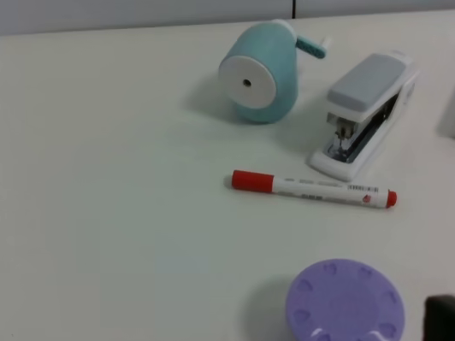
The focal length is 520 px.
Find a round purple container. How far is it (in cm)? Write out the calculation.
Location: (344, 319)
Edges: (286, 321), (404, 321)
Size in the image = 404 - 286 = 118 px
Real size ≈ 7.6 cm
Depth = focal length * real size / size in the image = 520 * 7.6 / 118 = 33.5 cm
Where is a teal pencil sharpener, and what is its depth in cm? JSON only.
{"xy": [260, 72], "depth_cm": 47.8}
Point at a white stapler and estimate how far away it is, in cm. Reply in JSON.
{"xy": [363, 114], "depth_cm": 43.7}
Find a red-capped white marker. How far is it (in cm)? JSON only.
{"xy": [313, 189], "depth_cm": 46.8}
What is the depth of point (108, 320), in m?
0.412
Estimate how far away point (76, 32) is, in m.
0.690
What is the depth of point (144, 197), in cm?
49.3
